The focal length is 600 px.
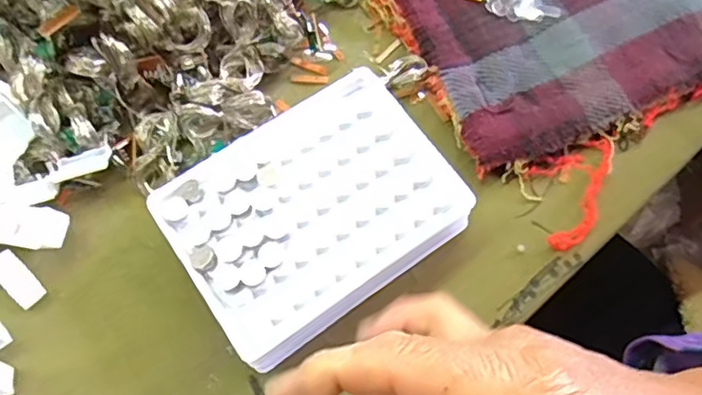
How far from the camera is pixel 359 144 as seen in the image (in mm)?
304

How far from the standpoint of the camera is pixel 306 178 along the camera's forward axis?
297 millimetres

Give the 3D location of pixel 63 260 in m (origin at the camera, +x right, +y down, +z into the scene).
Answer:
(-0.146, 0.032, 0.310)

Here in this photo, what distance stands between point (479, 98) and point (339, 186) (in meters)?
0.10

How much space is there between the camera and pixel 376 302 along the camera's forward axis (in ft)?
0.99

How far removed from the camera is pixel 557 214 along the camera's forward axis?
0.32 meters

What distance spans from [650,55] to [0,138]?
0.35m

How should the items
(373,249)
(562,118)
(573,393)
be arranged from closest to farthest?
(573,393) < (373,249) < (562,118)

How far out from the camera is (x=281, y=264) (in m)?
0.28

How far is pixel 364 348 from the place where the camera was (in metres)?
0.18

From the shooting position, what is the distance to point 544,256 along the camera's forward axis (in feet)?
1.01

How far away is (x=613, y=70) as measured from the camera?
1.095 feet

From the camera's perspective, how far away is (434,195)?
11.52 inches

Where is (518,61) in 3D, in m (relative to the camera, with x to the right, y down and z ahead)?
(0.095, -0.077, 0.336)

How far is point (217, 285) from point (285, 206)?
0.05 metres

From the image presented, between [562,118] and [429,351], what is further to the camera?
[562,118]

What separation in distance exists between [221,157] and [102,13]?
0.324 ft

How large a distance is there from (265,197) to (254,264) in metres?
0.03

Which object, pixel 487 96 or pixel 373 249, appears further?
pixel 487 96

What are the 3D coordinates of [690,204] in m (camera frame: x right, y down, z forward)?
(0.609, 0.013, 1.051)

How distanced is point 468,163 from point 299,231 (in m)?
0.10

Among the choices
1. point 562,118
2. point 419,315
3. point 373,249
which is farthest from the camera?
point 562,118

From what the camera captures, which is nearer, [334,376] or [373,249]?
[334,376]
